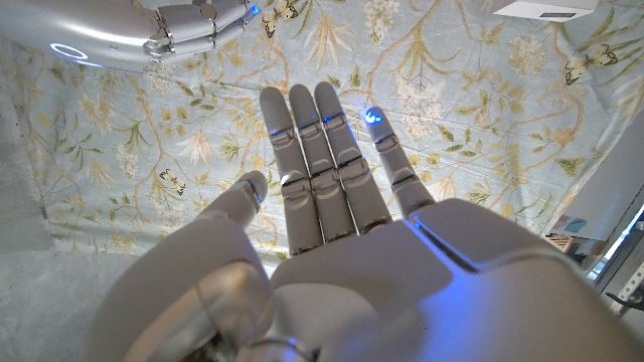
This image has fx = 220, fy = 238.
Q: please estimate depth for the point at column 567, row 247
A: 132.8 centimetres.
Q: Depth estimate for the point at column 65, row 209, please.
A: 78.0 centimetres.
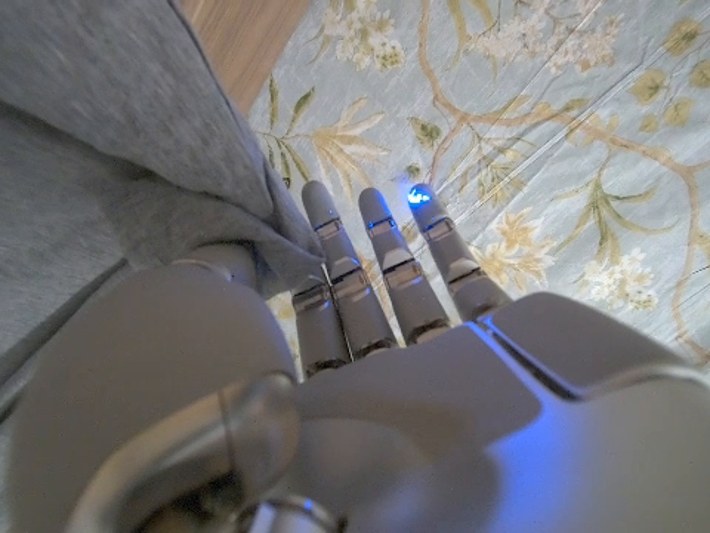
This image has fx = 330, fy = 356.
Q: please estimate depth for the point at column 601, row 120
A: 38.7 centimetres.
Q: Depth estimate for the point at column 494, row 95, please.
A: 39.2 centimetres.
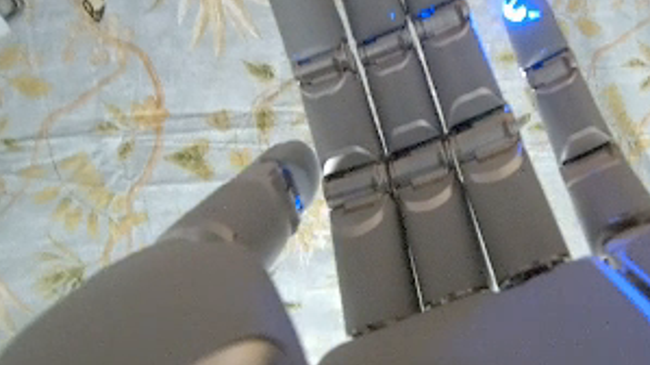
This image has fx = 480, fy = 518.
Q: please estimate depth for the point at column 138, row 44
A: 59.7 centimetres.
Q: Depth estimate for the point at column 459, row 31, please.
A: 11.6 centimetres.
